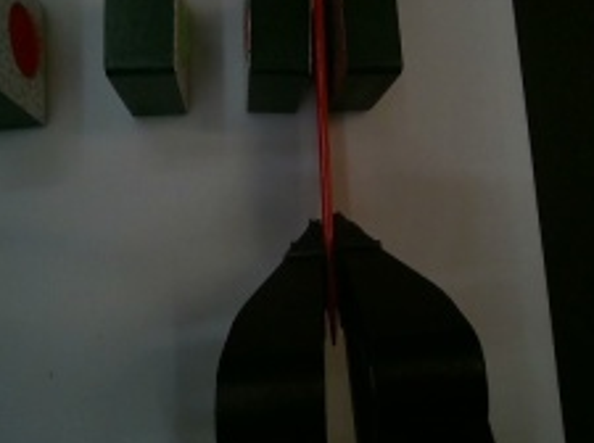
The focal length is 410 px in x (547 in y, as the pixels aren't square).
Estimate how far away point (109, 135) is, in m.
0.146
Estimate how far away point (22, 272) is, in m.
0.136
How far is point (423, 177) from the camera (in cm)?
16.3
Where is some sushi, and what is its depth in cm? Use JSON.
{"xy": [146, 27], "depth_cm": 11.7}
